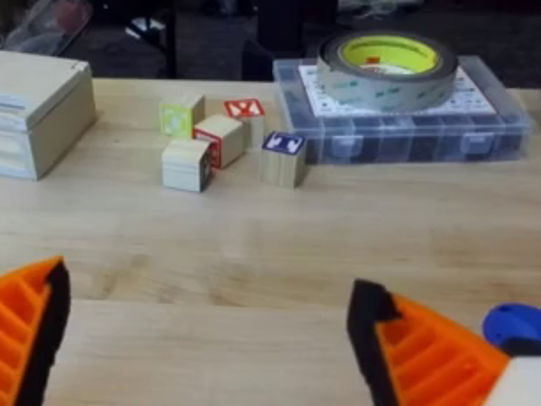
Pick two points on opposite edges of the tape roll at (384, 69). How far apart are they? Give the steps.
Real size ≈ 10.7 cm
Edges: (319, 71), (455, 71)
Size in the image = 455 − 319 = 136 px
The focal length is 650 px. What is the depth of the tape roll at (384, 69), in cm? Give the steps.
Depth = focal length × real size / size in the image = 650 × 10.7 / 136 = 51.1 cm
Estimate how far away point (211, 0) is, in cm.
334.0
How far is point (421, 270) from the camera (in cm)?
42.5
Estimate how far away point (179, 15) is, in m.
3.22
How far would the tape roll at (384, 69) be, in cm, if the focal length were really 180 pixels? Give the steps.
Depth = focal length × real size / size in the image = 180 × 10.7 / 136 = 14.2 cm
